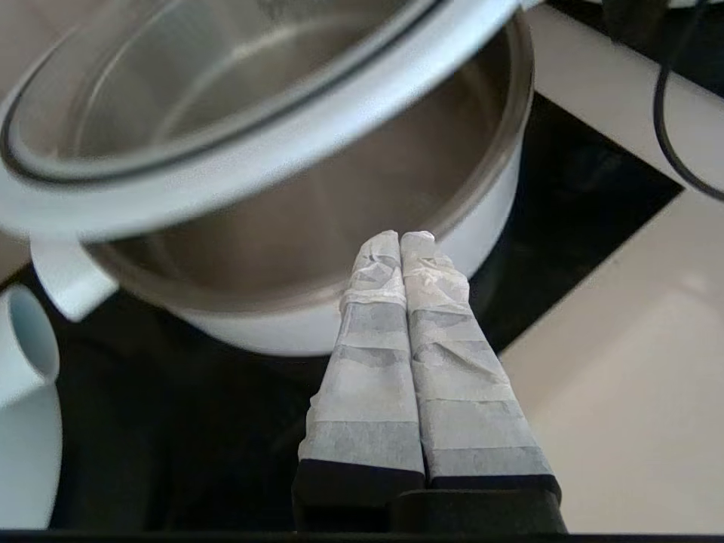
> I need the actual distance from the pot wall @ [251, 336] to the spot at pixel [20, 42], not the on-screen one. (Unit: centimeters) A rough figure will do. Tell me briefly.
36cm
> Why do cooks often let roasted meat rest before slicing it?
Resting helps the meat keep more of its juices when it is cut.
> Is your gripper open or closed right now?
It looks closed.
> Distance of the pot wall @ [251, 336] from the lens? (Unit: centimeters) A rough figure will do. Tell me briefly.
About 31cm from the camera.
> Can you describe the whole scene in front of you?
A large white pot with a metallic-looking interior sits on a glossy black surface, with a white-rimmed glass lid tilted above it. Two gripper fingers wrapped in pale tape point toward the pot from the bottom of the view. There is a white object at the left edge, a pale countertop on the right and a dark cable at the upper right.
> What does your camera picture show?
It shows a gripper with two tape-wrapped fingers in front of a large white pot whose glass lid is tilted over its opening.
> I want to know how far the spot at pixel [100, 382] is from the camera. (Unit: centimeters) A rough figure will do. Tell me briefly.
I'd say 38cm.
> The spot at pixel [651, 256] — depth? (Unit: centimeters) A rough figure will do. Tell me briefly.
Around 35cm.
